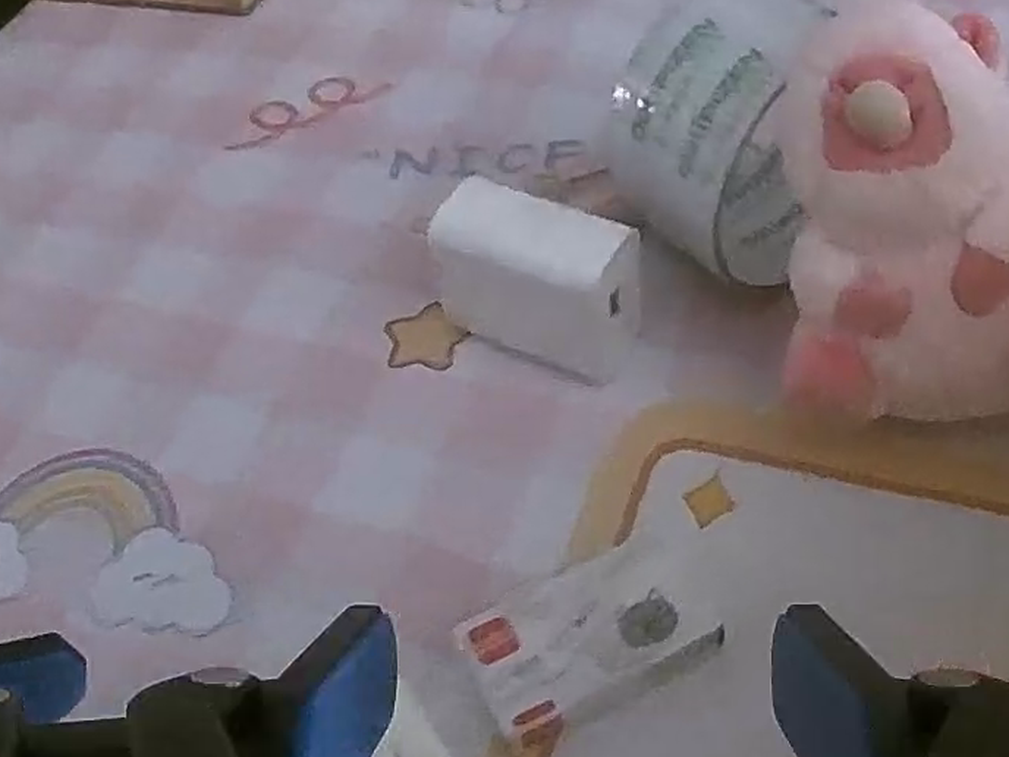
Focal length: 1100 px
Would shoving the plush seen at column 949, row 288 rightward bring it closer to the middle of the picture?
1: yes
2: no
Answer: 2: no
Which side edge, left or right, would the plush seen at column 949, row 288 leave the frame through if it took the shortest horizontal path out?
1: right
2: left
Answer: 1: right
